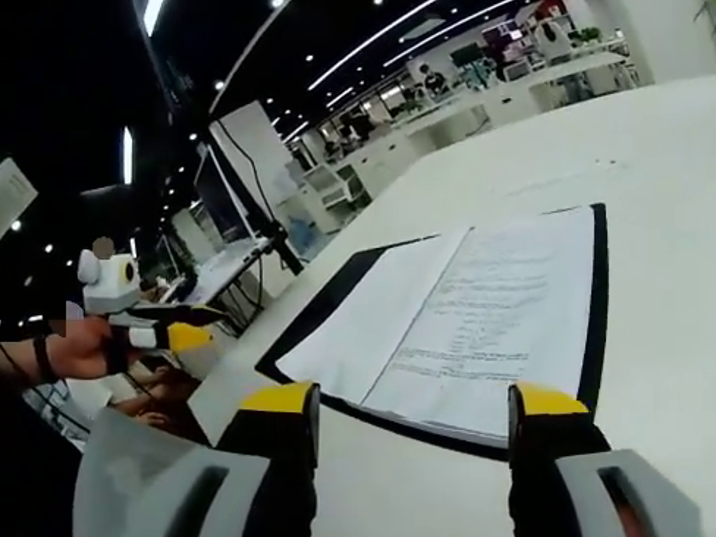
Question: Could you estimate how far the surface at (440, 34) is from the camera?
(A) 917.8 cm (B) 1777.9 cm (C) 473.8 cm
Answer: C

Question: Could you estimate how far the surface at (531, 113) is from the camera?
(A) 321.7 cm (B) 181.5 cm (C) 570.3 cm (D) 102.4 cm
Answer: B

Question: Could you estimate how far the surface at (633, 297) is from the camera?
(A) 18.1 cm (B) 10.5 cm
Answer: A

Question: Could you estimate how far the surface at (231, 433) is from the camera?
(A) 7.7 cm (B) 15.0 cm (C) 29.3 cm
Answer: A

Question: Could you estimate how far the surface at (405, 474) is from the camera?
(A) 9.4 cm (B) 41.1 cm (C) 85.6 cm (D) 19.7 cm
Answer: D

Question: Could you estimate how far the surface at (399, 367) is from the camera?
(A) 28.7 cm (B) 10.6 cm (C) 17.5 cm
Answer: A

